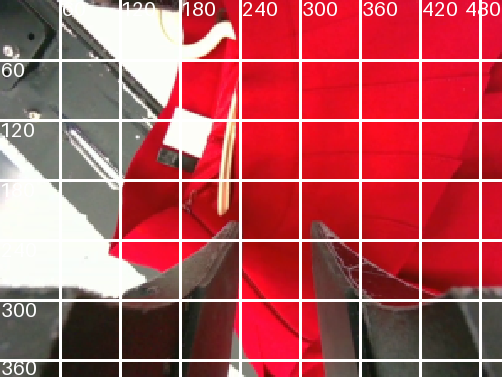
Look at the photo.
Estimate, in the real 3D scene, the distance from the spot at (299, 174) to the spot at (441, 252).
118 millimeters.
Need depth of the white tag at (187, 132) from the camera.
261 millimeters.
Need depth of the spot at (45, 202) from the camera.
322 millimeters.
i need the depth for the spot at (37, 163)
317 millimeters.
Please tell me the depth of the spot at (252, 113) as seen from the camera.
231 millimeters.
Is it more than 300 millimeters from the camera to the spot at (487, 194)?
No.
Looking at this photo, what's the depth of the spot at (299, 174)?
239 millimeters.
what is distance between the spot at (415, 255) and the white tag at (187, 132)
193 millimeters.
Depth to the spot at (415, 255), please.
240 millimeters.
